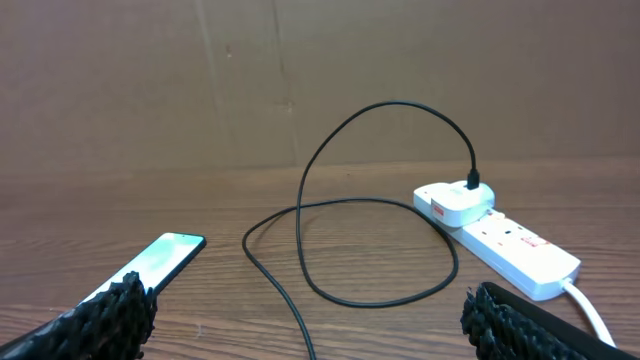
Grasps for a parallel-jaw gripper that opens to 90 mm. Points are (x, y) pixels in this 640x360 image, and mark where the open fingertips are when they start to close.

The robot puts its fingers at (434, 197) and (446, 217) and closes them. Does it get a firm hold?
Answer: No

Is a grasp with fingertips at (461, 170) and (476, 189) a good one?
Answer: Yes

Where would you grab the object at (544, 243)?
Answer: [[438, 167], [499, 194]]

